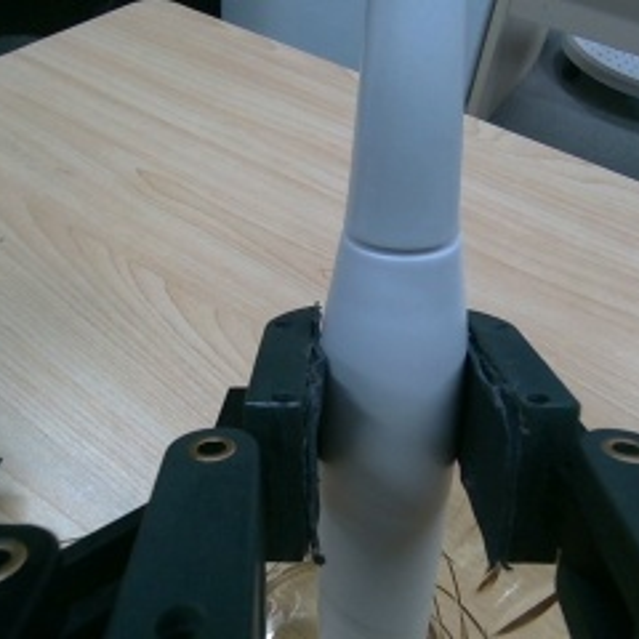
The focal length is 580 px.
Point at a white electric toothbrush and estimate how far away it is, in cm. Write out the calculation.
Position in the image: (395, 318)
Edge pixels: (326, 318), (464, 320)
Span in pixels = sqrt((464 - 326)^2 + (320 - 318)^2) = 138 px
Actual span ≈ 2.1 cm
Distance from the camera = focal length * actual span / span in pixels = 580 * 2.1 / 138 = 8.8 cm
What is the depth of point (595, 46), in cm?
153.2
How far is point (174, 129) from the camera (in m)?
0.347
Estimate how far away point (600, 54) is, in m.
1.515
